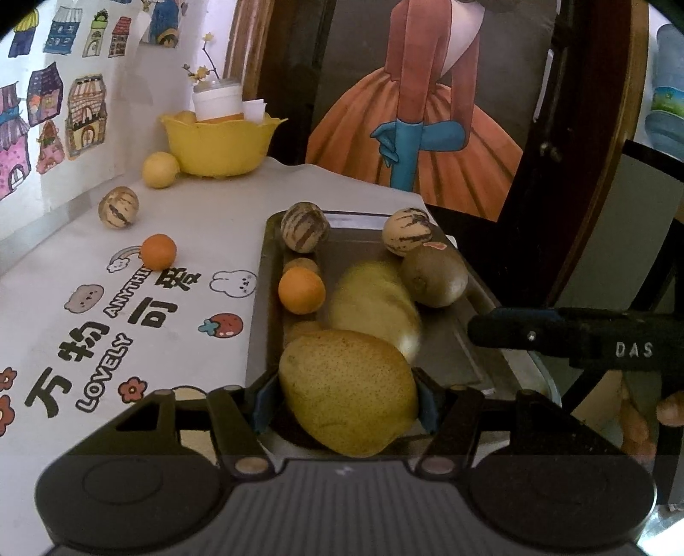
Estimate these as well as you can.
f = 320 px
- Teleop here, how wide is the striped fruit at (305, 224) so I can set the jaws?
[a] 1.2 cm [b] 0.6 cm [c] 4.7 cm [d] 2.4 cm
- c
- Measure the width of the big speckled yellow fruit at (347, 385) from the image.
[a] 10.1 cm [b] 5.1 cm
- b
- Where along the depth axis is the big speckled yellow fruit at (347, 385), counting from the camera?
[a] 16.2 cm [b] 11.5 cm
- b
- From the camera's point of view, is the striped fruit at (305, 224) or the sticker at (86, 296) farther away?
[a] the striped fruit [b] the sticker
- a
